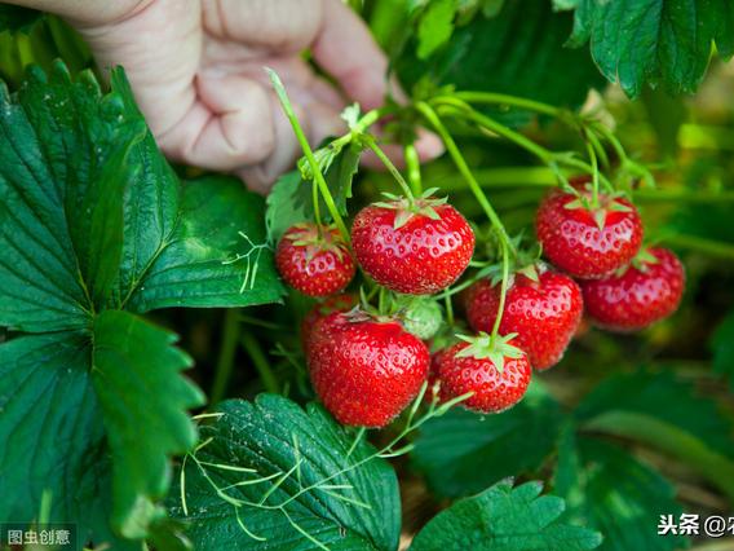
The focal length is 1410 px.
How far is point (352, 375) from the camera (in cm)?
35.0
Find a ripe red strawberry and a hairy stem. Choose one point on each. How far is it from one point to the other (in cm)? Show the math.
Ripe red strawberry: pixel (412, 245), depth ≈ 33.9 cm
Hairy stem: pixel (308, 154), depth ≈ 34.4 cm
Offset across the image ≈ 3.4 cm
Depth offset = 34.4 - 33.9 = 0.5 cm
Distance = √(offset across the image² + depth offset²) = √(3.4² + 0.5²) = 3.4 cm
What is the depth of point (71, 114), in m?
0.353
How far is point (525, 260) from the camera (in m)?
0.371
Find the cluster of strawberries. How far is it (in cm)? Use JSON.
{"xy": [434, 261], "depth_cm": 34.0}
